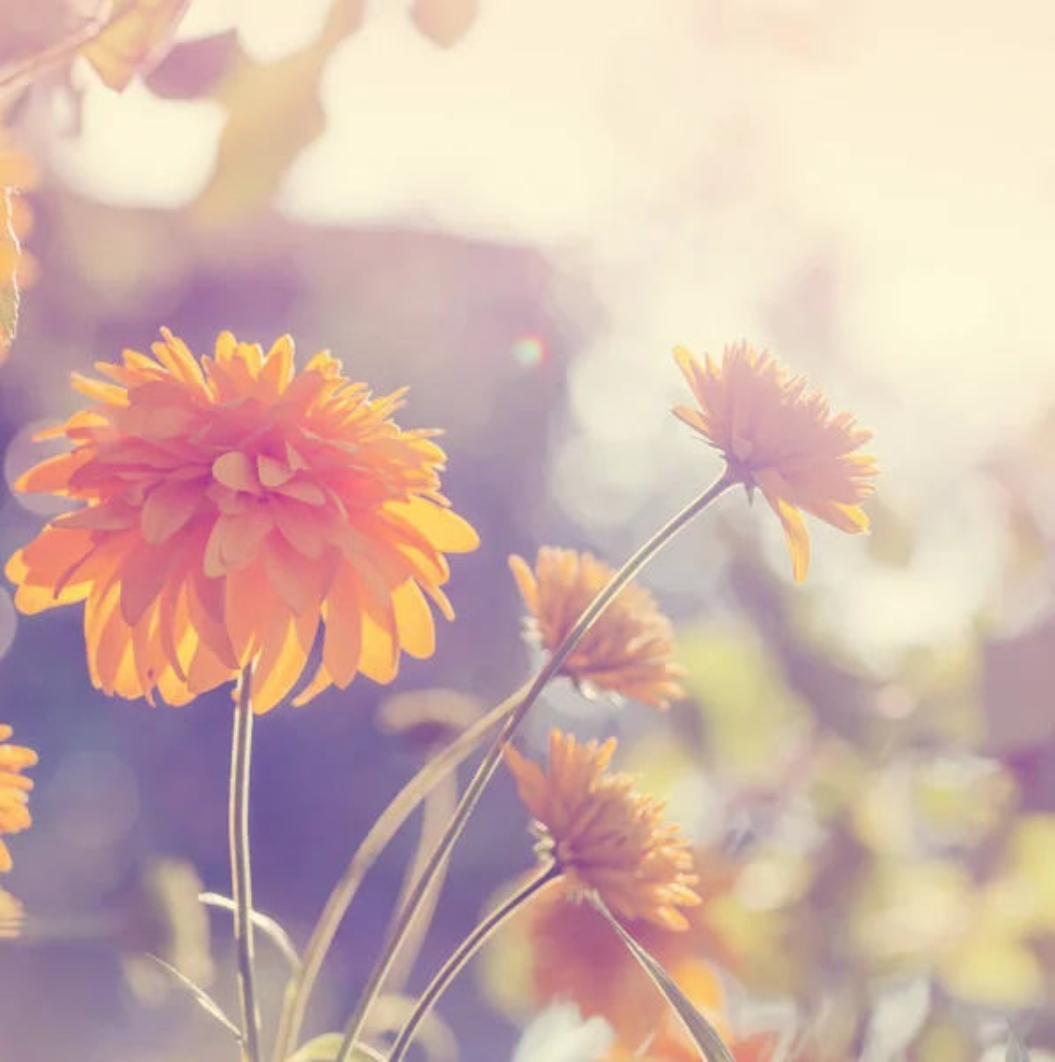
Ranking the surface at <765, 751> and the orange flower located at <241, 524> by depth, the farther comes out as the surface at <765, 751>.
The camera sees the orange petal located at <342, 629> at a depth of 298 mm.
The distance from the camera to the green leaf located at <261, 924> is 324 mm.
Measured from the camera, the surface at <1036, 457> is 477 mm away.
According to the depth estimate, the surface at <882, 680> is 469 mm from the camera.
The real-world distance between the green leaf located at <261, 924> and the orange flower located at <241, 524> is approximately 81 mm.
